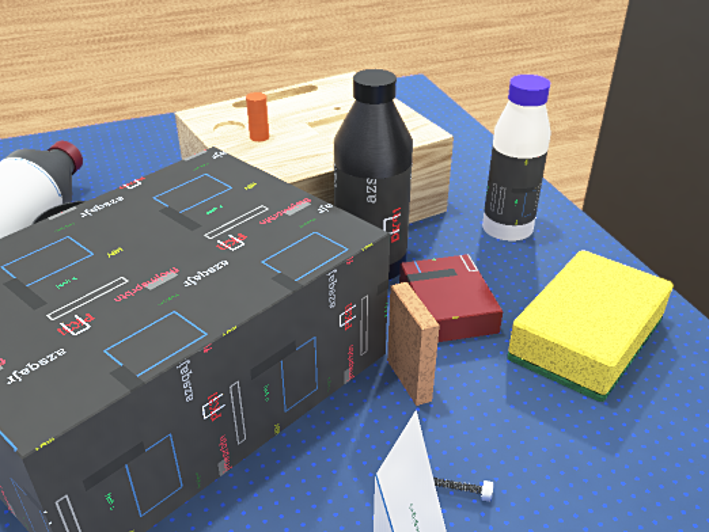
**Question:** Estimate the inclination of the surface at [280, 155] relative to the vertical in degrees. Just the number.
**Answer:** 90

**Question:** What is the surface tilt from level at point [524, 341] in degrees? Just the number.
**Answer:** 90

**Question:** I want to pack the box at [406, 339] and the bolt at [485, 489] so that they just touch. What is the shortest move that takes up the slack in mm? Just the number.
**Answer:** 61

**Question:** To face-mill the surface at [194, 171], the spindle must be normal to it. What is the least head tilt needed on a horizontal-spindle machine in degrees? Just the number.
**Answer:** 90

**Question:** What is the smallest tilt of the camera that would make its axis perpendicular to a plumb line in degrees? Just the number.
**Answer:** 35

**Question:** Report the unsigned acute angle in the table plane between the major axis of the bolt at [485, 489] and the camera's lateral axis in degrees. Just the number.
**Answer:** 13

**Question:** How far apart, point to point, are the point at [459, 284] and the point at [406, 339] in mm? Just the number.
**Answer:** 99

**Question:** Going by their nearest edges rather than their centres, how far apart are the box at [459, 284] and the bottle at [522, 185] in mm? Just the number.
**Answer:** 63

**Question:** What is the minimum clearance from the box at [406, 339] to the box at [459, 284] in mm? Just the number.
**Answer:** 22

